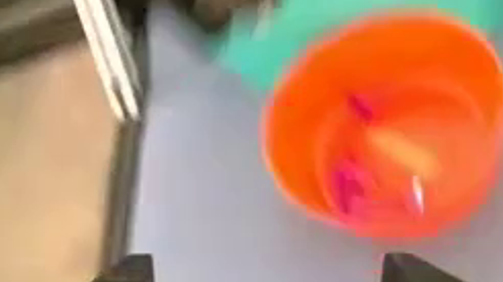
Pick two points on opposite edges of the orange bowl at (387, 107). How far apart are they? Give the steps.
Physical size ~ 11.6 cm
Opposite edges: (387, 15), (387, 238)
Size in the image = 238 - 15 = 223 px
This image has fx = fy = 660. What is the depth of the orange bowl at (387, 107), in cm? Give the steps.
Distance from the camera = focal length * physical size / size in the image = 660 * 11.6 / 223 = 34.3 cm
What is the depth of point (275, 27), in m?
0.425
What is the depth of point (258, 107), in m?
0.420
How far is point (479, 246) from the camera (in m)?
0.312
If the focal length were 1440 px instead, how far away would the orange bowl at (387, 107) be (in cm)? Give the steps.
Distance from the camera = focal length * physical size / size in the image = 1440 * 11.6 / 223 = 74.9 cm
